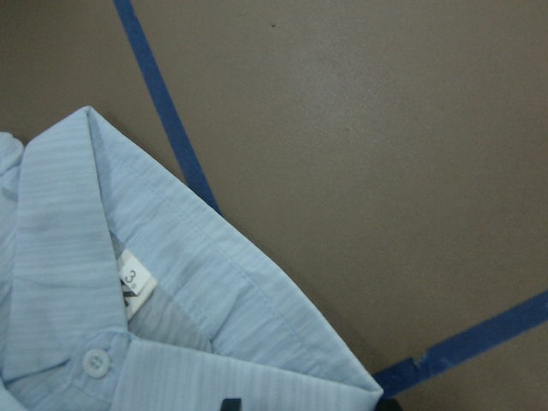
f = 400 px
Please tell me the depth of the spot at x=336, y=181 as seen from the camera. Report lengths in cm.
Answer: Estimated at 19.0 cm.
Order the spot at x=43, y=122 and the spot at x=367, y=162 by distance to the camera: which is closest?
Answer: the spot at x=367, y=162
Could you estimate how far the spot at x=391, y=92 is from the camera? Report lengths in cm.
Answer: 20.2 cm from the camera.
Depth reading at the spot at x=58, y=133? Report lengths in cm.
Answer: 21.1 cm.
